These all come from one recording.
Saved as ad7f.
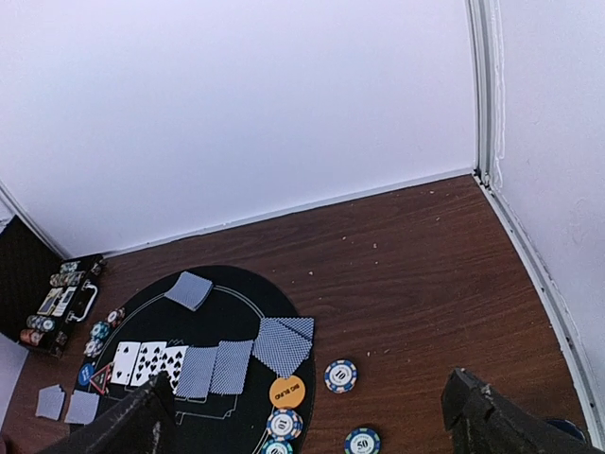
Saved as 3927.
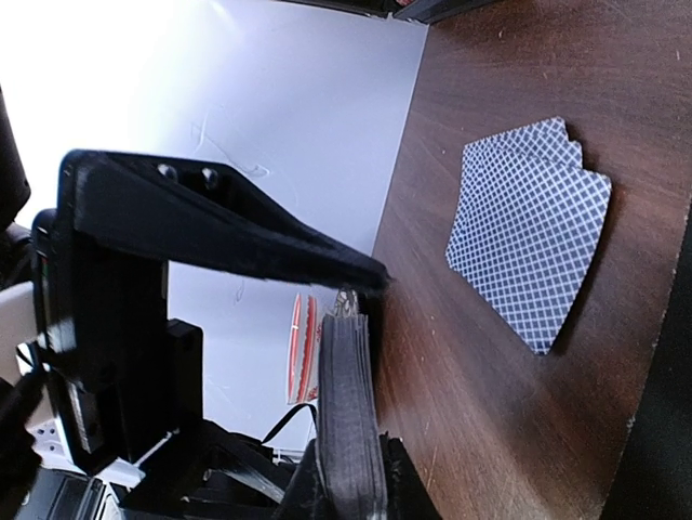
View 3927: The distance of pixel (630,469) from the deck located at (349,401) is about eight centimetres.
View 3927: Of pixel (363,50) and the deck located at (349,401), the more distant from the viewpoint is pixel (363,50).
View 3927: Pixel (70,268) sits seven centimetres from the camera.
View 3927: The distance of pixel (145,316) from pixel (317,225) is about thirty-two centimetres.
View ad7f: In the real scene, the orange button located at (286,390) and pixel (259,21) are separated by fifty-two centimetres, point to point.
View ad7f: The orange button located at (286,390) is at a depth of thirty-seven centimetres.
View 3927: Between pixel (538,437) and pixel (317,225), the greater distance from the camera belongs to pixel (317,225).
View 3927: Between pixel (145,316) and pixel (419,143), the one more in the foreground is pixel (145,316).
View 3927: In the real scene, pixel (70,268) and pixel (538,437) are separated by fifteen centimetres, point to point.
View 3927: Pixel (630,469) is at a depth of six centimetres.
